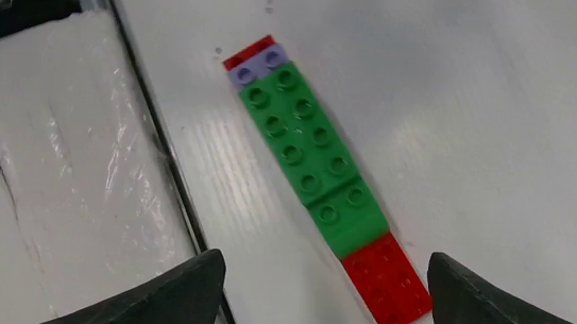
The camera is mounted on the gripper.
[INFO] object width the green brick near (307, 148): 3.1 cm
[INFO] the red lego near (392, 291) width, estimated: 3.1 cm
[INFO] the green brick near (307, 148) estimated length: 6.5 cm
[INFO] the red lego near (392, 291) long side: 4.7 cm
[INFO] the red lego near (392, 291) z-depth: 21.9 cm
